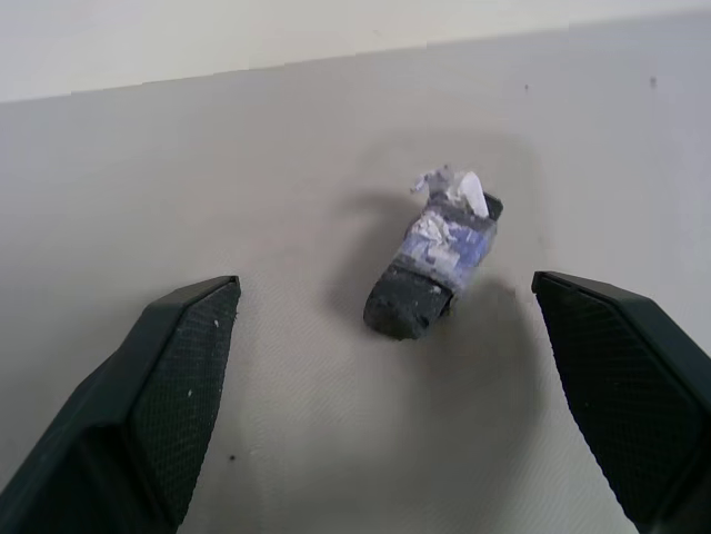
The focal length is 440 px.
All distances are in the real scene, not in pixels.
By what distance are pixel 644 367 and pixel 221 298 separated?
0.07 meters

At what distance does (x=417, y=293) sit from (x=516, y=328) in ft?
0.09

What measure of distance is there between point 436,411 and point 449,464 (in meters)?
0.01

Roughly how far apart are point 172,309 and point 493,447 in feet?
0.21

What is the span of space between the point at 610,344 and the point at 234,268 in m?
0.08

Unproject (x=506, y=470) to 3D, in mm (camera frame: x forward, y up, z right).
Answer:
(82, -39, 30)

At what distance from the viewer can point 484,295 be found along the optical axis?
10.7 centimetres

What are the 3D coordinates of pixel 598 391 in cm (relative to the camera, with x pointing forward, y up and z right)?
(7.6, -2.2, 4.3)

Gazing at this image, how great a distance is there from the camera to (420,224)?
0.317 feet

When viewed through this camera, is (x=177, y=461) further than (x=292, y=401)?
No

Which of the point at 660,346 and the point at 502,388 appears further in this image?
the point at 502,388

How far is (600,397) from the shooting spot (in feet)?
0.25

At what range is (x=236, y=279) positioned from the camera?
0.10 meters

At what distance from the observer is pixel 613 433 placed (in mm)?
71

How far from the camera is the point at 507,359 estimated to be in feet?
0.32

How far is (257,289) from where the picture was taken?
0.11 meters

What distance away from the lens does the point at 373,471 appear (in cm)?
8.4

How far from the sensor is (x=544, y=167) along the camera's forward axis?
0.13 meters

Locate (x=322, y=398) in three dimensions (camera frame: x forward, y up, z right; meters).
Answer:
(0.093, -0.028, -0.006)

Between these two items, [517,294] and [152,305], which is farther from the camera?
[517,294]
